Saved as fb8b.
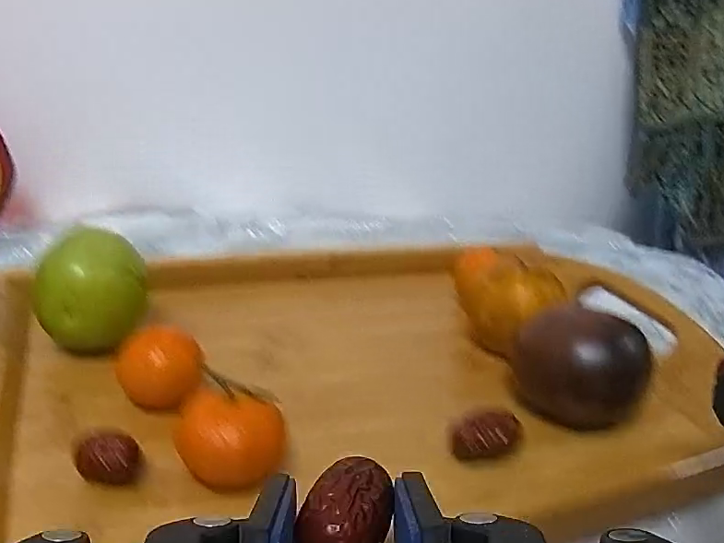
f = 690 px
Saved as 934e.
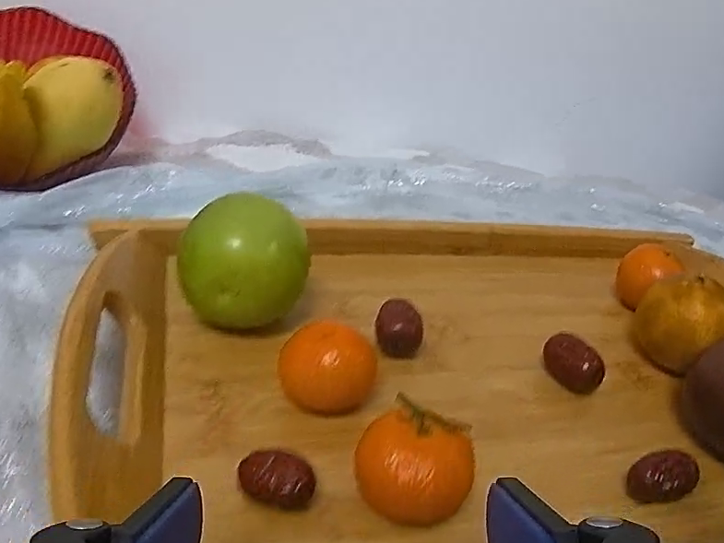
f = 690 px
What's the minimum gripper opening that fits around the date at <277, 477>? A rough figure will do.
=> About 1 inch.
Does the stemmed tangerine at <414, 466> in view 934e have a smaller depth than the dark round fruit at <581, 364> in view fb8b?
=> Yes.
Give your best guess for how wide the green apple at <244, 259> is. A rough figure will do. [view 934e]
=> About 2 inches.
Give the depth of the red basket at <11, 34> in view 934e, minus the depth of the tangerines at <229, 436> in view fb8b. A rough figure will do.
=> 11 inches.
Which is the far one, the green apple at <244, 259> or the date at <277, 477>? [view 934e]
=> The green apple.
